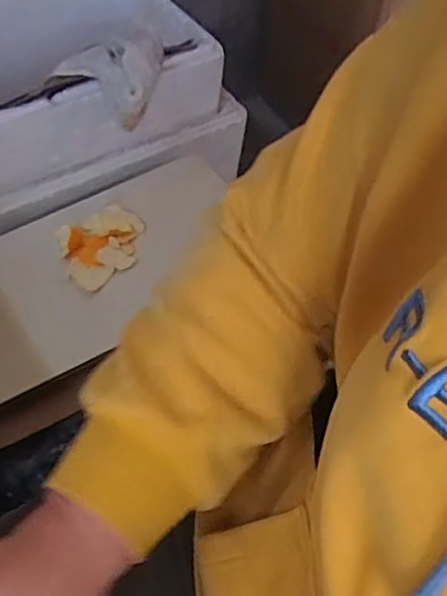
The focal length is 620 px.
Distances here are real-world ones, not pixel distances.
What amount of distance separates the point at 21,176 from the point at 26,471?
37.8 cm

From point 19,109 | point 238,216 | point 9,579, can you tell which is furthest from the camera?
point 19,109

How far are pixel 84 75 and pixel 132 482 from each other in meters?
0.62

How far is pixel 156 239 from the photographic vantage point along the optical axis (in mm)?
785

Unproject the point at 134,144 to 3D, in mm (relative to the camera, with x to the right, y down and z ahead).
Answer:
(-125, -208, 885)

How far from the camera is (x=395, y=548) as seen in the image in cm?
21.0

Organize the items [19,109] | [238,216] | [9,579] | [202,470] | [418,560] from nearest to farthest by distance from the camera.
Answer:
[418,560], [9,579], [202,470], [238,216], [19,109]

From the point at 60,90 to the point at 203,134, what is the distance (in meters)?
0.22

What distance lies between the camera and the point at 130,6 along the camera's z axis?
0.99 metres

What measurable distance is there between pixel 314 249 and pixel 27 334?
497 millimetres

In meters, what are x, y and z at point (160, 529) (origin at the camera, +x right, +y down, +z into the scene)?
(-0.034, 0.125, 0.321)

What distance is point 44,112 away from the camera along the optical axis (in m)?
0.79

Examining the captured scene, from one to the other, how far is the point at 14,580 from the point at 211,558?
0.478 feet

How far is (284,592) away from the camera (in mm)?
351

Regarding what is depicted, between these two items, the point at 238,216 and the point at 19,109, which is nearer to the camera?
the point at 238,216

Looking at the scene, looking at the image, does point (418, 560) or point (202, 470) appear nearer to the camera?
point (418, 560)

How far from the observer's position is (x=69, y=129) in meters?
0.82

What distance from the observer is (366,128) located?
26.8cm

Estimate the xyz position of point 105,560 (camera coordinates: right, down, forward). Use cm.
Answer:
(-5.8, 12.8, 28.7)

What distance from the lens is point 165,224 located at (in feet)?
2.62

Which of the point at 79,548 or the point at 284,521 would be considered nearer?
the point at 79,548

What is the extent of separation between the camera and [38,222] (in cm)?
80.0

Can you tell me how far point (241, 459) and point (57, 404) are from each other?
0.38 m
